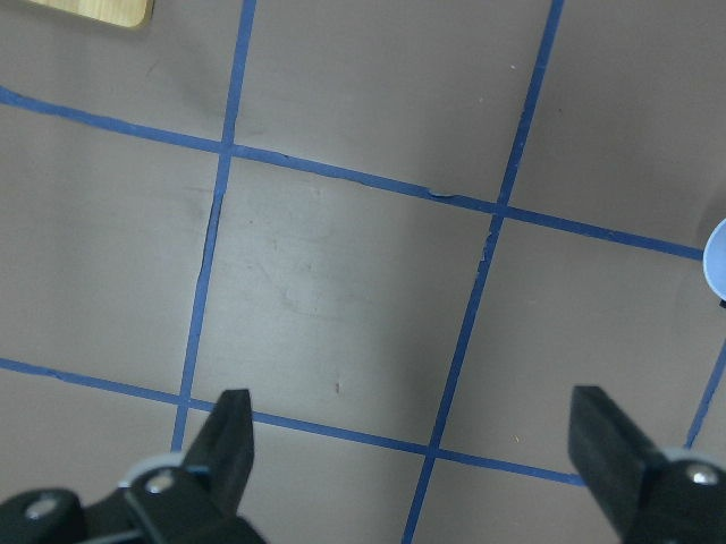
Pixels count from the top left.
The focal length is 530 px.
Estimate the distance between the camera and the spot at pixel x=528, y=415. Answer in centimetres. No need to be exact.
50 cm
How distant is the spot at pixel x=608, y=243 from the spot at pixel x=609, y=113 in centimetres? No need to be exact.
11 cm
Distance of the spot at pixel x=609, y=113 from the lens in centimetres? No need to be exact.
44 cm
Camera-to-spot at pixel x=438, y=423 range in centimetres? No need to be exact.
50 cm
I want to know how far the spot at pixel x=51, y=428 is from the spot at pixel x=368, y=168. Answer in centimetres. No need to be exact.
39 cm
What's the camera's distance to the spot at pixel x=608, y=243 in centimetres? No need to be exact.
47 cm
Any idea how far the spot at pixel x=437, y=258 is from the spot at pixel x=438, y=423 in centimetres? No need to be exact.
16 cm
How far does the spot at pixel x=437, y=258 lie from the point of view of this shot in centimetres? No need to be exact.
47 cm
